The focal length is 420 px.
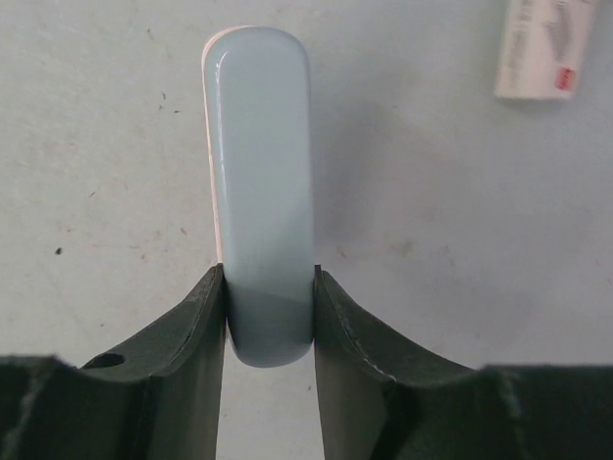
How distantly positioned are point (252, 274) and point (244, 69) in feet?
0.186

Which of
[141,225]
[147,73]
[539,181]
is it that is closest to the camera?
[147,73]

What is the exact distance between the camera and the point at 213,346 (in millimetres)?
96

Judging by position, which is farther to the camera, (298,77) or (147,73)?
(147,73)

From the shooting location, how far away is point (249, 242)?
121 mm

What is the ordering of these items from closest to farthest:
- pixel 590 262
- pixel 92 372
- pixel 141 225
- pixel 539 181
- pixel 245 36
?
pixel 92 372
pixel 245 36
pixel 141 225
pixel 539 181
pixel 590 262

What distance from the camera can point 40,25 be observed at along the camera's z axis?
0.168 m

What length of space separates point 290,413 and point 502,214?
0.166m

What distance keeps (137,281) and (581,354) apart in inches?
10.51

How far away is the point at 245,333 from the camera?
129 mm

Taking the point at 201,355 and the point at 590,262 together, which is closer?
the point at 201,355

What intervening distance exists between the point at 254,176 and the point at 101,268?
0.133m

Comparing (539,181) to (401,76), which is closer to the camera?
(401,76)

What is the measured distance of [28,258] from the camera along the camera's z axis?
0.201m

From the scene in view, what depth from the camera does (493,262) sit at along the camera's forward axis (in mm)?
239

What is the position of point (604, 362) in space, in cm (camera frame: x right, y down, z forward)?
(18.5, 8.3, 27.5)

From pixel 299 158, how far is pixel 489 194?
0.144m

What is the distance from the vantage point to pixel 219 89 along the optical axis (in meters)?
0.108

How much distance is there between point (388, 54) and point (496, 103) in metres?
0.059

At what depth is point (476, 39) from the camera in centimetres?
19.6

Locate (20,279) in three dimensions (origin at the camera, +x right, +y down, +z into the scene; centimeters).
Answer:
(-14.6, 2.5, 20.4)

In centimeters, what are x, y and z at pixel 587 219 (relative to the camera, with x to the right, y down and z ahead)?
(15.0, -0.6, 23.7)

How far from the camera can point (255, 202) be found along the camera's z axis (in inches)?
4.67
